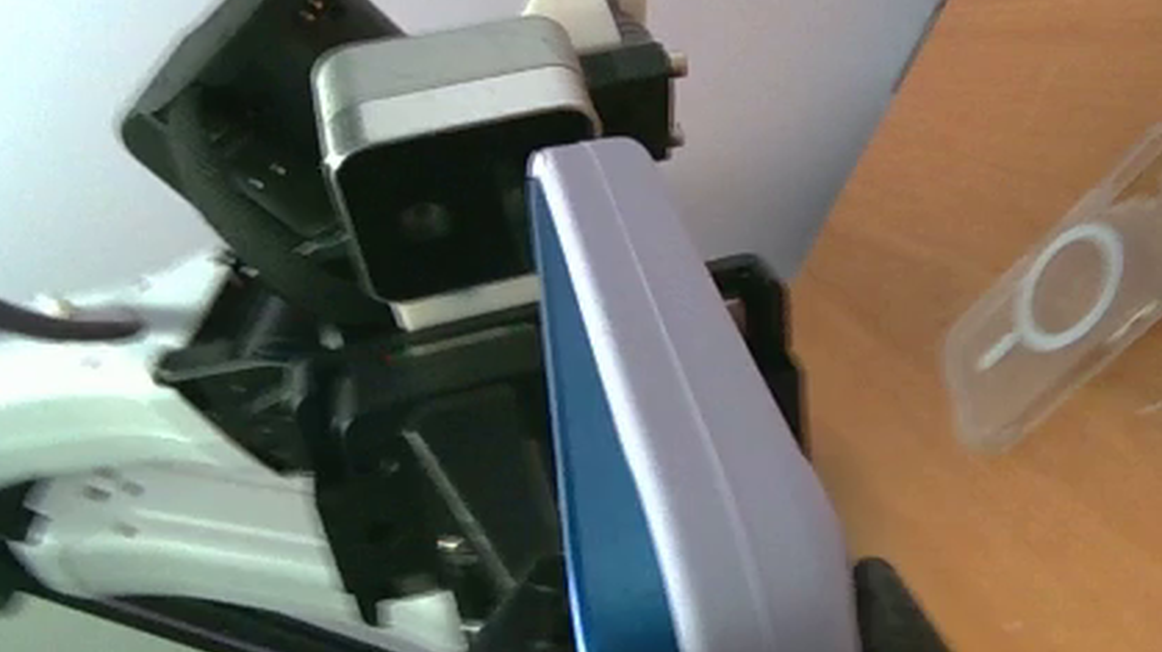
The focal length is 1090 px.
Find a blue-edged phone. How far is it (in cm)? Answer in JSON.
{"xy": [617, 511], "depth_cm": 8.0}
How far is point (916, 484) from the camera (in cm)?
48.7
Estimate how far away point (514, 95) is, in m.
0.167
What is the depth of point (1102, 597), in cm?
36.2
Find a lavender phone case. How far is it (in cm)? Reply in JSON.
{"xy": [716, 456], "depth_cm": 8.0}
